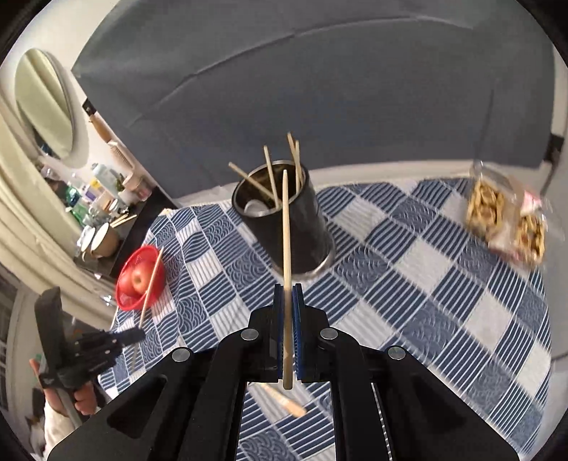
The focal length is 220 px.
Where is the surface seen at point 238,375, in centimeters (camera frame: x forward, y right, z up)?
(5.5, -1.4, -4.4)

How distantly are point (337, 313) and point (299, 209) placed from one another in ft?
0.55

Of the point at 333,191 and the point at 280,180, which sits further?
the point at 333,191

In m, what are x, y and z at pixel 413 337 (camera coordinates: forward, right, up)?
(0.242, 0.180, -0.147)

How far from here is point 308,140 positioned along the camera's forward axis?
0.44 meters

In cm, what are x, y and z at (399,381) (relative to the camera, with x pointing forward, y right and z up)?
(4.9, 3.5, -4.5)

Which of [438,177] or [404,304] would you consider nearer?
[404,304]

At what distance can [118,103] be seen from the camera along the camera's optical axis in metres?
0.40

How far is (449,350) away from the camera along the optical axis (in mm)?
206

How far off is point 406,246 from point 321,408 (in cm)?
28.2

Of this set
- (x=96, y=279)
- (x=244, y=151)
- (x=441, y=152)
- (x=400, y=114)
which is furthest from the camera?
(x=96, y=279)

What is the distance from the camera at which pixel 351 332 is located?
0.28 metres

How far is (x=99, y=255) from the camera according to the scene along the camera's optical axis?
51.5 centimetres

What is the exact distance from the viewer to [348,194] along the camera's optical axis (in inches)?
17.13

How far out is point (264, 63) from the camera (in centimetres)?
31.1

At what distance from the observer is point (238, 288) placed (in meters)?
0.40

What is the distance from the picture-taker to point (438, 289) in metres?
0.26

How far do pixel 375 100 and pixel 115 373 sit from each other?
2.780ft

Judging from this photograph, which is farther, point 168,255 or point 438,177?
point 168,255

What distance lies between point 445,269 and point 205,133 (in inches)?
22.04

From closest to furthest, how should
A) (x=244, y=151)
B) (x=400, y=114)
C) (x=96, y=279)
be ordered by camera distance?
(x=400, y=114) → (x=244, y=151) → (x=96, y=279)

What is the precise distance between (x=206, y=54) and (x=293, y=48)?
165mm

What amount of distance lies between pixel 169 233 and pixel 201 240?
0.481 ft
